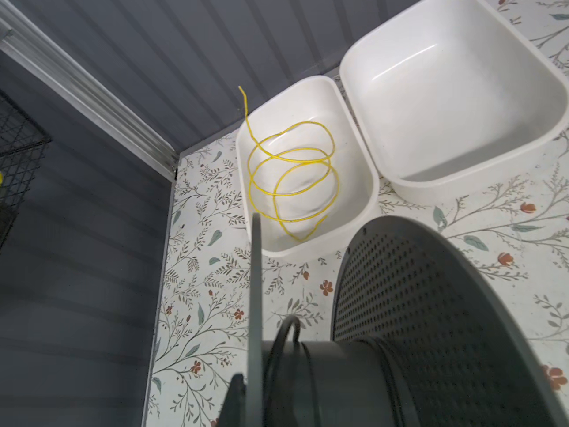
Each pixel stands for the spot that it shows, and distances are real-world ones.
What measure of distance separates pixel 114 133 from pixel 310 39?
0.399m

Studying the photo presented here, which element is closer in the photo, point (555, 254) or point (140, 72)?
point (555, 254)

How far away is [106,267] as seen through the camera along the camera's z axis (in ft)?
1.522

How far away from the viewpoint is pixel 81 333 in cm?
39.9

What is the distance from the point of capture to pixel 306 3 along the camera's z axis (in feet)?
1.528

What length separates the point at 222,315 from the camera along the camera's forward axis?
413 millimetres

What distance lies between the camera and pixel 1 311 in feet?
1.055

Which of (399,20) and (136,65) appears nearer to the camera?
(399,20)

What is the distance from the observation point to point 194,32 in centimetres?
47.5

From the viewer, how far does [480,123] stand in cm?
36.7

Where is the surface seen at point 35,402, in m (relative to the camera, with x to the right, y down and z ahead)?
(-0.306, 0.217, 0.329)

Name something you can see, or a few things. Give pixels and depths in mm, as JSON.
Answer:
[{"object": "reel", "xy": [449, 322], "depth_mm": 99}]

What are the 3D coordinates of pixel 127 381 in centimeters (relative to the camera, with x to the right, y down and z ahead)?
(-25.2, 25.1, 44.4)

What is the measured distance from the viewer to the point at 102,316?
0.435m

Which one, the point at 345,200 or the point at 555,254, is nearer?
the point at 555,254

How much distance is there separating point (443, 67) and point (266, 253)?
32.9 centimetres

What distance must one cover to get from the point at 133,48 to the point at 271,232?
1.229 ft

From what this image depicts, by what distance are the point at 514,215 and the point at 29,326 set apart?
56.4 cm
